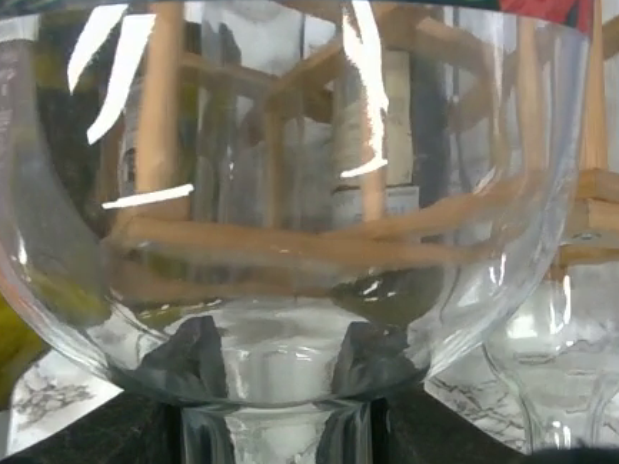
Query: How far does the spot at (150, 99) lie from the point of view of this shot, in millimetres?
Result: 69 mm.
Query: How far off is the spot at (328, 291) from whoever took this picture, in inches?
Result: Close to 3.0 in.
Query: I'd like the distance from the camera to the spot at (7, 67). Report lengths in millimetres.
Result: Maybe 72 mm.
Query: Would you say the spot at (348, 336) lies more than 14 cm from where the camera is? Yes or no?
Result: no
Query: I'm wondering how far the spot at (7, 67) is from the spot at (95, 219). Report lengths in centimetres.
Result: My estimate is 2.0 cm.
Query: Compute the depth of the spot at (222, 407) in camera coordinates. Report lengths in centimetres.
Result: The depth is 8.4 cm.
